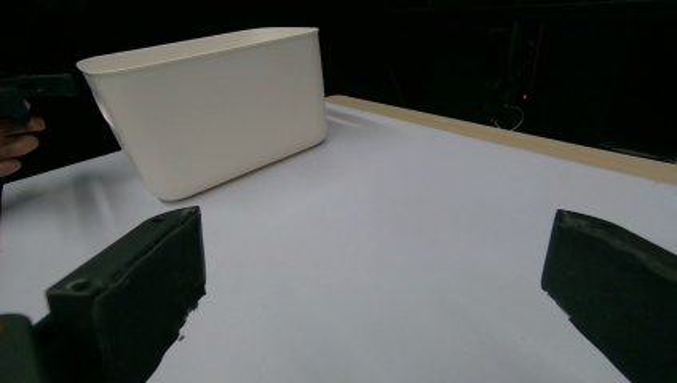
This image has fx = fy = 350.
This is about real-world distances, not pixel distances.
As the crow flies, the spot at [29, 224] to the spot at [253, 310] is 32.4 centimeters.
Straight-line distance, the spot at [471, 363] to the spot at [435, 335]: 2.5 centimeters.
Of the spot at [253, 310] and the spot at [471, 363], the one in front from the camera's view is the spot at [471, 363].
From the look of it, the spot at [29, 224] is 38.8 centimeters from the camera.
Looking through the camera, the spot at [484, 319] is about 21.2 centimeters away.
